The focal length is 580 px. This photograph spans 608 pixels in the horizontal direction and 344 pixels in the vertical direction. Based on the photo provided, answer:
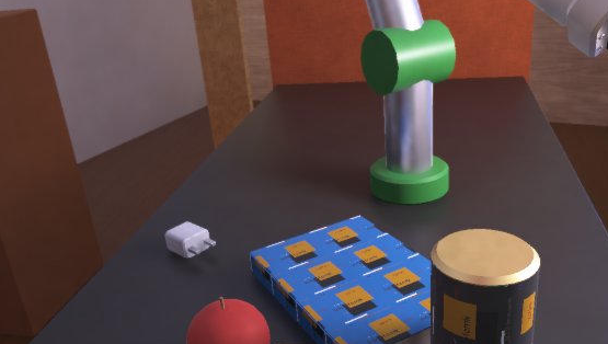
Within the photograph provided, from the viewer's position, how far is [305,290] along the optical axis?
0.535m

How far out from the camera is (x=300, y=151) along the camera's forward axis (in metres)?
0.948

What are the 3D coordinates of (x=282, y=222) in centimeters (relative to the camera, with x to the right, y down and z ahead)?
(-2.7, 6.3, 72.0)

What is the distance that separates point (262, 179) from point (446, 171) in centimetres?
26.8

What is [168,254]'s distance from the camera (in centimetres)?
67.1

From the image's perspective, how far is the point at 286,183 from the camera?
833mm

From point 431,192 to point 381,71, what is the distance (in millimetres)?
162

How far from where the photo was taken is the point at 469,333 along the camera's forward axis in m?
0.399

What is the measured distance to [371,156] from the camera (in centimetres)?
90.2

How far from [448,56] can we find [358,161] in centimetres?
24.6

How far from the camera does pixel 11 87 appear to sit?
1637mm

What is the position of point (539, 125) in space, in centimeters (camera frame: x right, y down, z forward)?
(39.0, -7.7, 96.4)

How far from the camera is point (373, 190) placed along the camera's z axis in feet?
2.506
